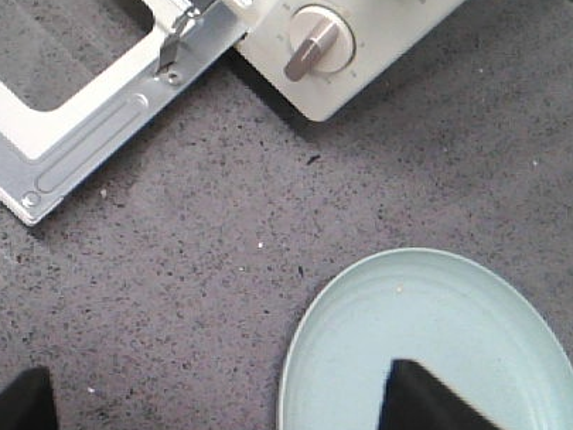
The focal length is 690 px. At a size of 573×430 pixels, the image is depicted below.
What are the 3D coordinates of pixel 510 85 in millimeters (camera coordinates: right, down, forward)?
(166, -96, 539)

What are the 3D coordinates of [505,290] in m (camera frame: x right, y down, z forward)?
(0.130, 0.045, 0.427)

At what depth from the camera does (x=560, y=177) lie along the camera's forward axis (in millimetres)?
528

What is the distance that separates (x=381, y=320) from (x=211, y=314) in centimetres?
10.3

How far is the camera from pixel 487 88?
526 mm

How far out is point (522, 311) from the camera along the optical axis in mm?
430

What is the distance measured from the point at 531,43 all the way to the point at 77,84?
368mm

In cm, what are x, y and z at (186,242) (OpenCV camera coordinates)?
(-5.4, 1.5, 36.9)

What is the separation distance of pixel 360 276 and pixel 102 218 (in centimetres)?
14.6

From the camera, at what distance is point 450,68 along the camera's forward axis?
1.691 feet

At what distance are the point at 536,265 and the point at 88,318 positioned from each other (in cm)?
30.5

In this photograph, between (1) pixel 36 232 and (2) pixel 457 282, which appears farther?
(2) pixel 457 282

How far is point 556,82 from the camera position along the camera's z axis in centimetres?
56.5

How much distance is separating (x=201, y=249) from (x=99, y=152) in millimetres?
80

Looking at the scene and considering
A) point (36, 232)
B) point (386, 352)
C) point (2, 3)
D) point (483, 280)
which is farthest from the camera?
point (483, 280)

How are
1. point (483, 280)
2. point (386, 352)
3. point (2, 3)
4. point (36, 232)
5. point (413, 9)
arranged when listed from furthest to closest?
point (483, 280), point (386, 352), point (2, 3), point (36, 232), point (413, 9)

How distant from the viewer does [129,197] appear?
14.29 inches

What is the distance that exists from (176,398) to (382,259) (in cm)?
13.8

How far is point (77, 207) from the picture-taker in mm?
348

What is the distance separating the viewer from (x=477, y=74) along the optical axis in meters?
0.526

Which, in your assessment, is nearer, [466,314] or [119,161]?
[119,161]

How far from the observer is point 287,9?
1.157ft
